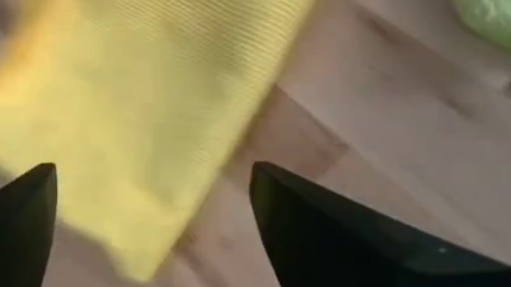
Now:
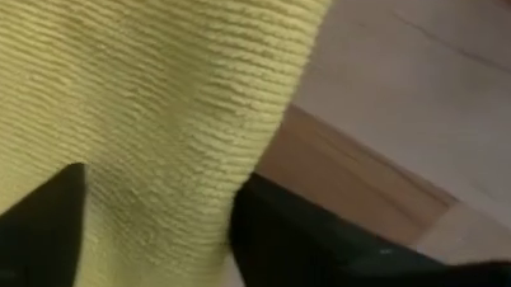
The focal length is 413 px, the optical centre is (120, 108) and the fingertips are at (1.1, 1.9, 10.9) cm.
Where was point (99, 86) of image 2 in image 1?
[174, 53]
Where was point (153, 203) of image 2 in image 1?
[190, 120]
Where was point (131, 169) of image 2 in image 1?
[182, 100]
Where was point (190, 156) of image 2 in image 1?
[214, 93]
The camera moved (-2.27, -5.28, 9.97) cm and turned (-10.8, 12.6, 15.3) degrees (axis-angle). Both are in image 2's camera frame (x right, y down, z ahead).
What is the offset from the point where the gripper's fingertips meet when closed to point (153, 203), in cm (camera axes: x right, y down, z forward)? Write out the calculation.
In image 1: (190, 120)
Lens distortion: small
Without the rotation = (190, 120) rotated by (10.8, -12.6, -15.3) degrees = (90, 36)
Shift in y = 36 - 203 = -167 px
Pixels from centre = 36 - 108 = -72 px
Depth = (focal length * move down - pixels from centre * move ahead) / shift = (413 * (-5.28) - (-72) * 9.97) / (-167) = (-2180.64 - (-717.84)) / (-167) = -1462.8 / (-167) = 8.8 cm
Right of the camera = (x - centre x) * depth / focal length = (153 - 120) * 8.8 / 413 = 0.7 cm
Down from the camera = (y - centre y) * depth / focal length = (203 - 108) * 8.8 / 413 = 2.0 cm
Offset = (right, down, depth) - fingertips = (0.7, 2.0, 8.8) - (1.1, 1.9, 10.9) = (-0.4, 0.1, -2.1) cm
Between the fingers? yes
